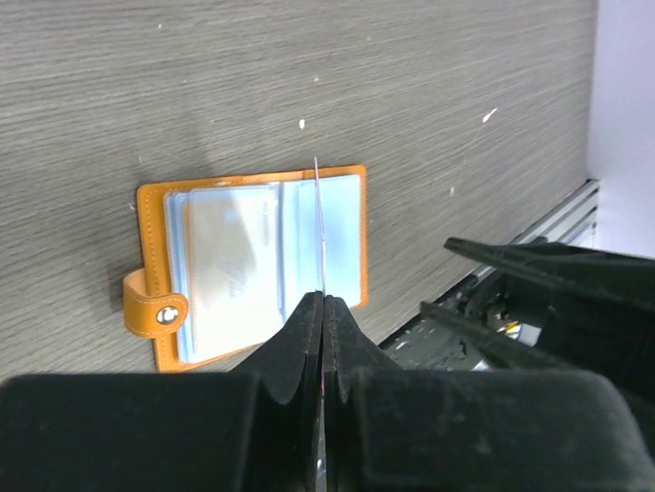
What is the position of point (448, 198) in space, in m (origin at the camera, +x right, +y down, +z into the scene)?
(0.111, -0.043, 0.403)

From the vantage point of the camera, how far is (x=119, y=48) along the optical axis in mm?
196

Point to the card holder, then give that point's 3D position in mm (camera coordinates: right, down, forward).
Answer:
[150, 220], at (-86, -12, 216)

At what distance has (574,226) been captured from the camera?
2.151ft

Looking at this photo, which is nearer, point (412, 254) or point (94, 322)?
point (94, 322)

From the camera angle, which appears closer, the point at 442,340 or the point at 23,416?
the point at 23,416

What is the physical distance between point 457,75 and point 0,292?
1.174 feet

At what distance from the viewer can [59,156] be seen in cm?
18.8

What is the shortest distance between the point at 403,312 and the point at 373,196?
0.116 meters

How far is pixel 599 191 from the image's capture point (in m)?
0.696

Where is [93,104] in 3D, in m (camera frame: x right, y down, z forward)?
(-0.103, -0.062, 0.193)

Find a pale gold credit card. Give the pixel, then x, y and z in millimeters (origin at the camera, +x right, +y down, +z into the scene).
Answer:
[230, 261], at (-53, 9, 244)

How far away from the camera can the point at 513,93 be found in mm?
452

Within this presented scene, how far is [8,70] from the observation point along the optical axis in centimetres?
17.1

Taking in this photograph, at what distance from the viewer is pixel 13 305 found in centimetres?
18.6

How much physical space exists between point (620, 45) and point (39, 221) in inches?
27.51

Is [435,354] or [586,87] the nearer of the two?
[435,354]

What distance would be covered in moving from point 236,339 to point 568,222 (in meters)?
0.559

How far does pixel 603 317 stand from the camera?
0.199m
